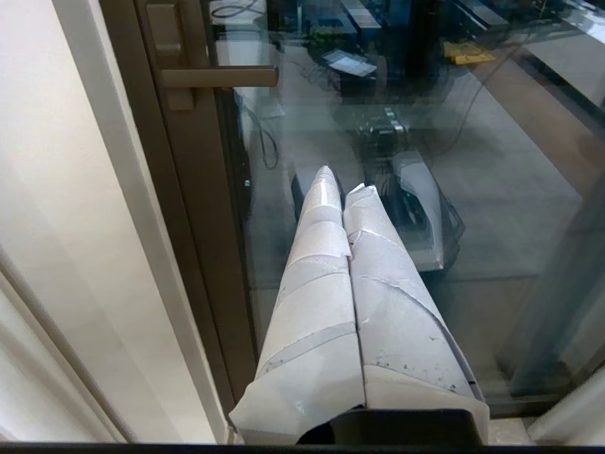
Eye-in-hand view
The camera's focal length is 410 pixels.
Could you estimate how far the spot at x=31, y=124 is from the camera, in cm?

Around 35.7 cm.

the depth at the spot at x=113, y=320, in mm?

Around 545 mm.

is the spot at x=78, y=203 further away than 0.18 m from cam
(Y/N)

Y.

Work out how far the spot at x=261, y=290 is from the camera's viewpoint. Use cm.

Around 72.5 cm.

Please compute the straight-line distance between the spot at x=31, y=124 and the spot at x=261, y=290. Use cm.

Around 45.0 cm.

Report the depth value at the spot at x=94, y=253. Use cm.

Around 46.6 cm.

